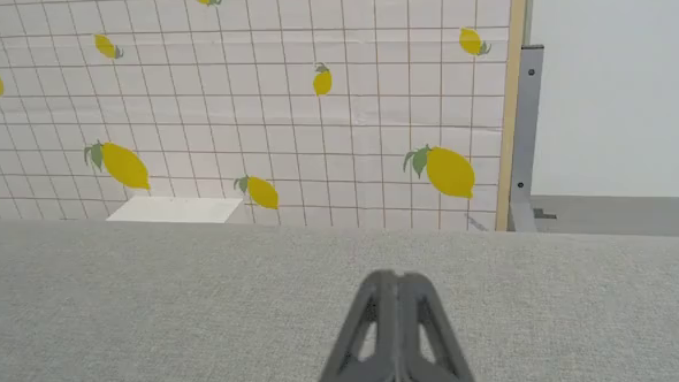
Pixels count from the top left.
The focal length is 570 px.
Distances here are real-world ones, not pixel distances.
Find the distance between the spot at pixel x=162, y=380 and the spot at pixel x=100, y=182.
Estimated: 85.9 centimetres.
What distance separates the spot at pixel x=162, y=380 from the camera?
The depth is 30.6 centimetres.
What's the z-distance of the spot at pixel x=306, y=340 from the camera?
Approximately 32.7 centimetres.
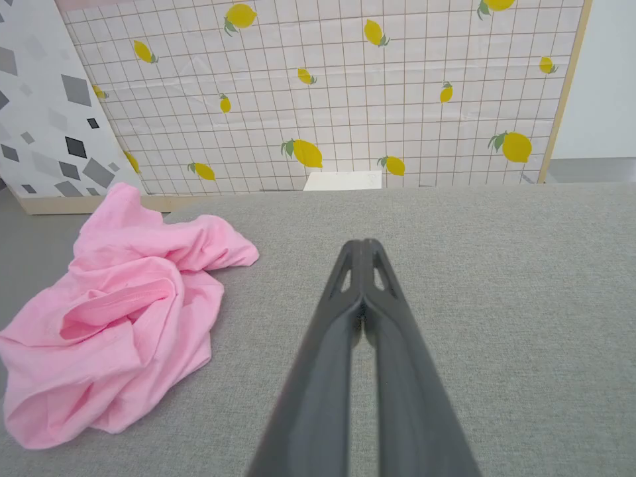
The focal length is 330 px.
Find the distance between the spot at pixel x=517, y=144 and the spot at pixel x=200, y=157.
Estimated: 90.7 centimetres.
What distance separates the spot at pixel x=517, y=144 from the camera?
The depth is 81.1 centimetres.
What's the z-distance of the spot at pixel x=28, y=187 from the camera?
Approximately 117.9 centimetres.
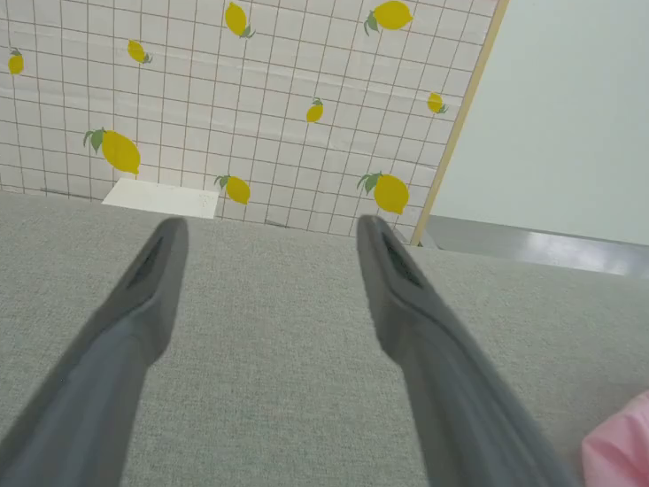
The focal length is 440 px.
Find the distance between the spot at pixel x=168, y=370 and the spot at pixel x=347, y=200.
Estimated: 74.5 centimetres.
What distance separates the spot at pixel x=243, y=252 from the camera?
The depth is 37.6 centimetres.
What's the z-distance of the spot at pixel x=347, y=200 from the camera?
Approximately 96.2 centimetres.
